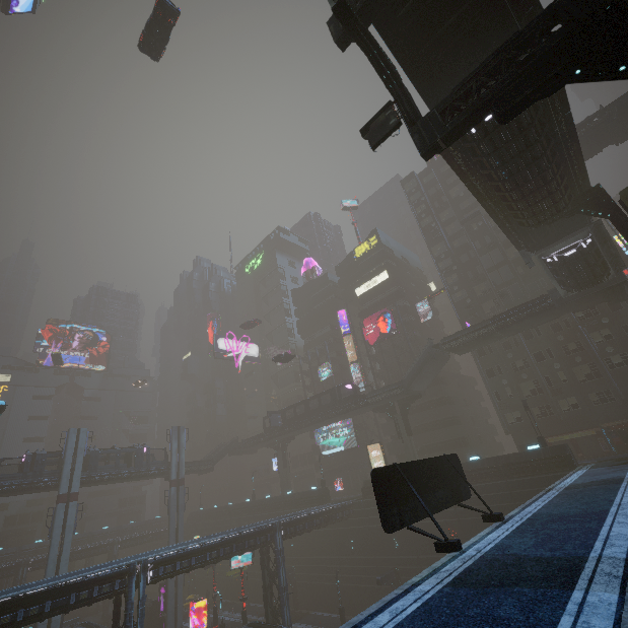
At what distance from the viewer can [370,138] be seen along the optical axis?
13.9 m

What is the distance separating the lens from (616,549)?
8.19 meters

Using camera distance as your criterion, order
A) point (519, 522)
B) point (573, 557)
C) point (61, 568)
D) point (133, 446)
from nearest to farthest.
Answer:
point (573, 557)
point (519, 522)
point (61, 568)
point (133, 446)

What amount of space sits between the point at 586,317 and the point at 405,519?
39.1 m

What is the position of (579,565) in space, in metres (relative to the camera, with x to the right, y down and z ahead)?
(6.24, 5.91, 7.63)

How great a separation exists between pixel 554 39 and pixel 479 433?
2080 inches

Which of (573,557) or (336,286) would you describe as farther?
(336,286)

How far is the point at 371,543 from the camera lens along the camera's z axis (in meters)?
40.0

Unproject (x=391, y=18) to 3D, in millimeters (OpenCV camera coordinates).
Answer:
(3380, -12935, 14228)

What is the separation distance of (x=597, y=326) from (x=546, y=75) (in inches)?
1494

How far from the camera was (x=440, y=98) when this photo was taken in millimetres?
15594

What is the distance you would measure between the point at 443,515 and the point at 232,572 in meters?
37.9

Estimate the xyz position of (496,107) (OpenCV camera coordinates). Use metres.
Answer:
(5.97, -6.76, 10.62)

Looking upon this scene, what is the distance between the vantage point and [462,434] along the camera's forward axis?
152ft

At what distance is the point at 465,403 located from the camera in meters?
54.1

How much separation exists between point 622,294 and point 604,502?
2671 cm

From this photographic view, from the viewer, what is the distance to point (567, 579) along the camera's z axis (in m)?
7.01

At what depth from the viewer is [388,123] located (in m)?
13.3

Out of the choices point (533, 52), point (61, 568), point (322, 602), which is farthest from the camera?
point (322, 602)

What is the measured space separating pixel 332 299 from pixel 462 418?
3285 cm

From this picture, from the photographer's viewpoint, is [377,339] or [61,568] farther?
[377,339]

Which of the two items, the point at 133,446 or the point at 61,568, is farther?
the point at 133,446

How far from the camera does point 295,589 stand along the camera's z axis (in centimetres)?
4587
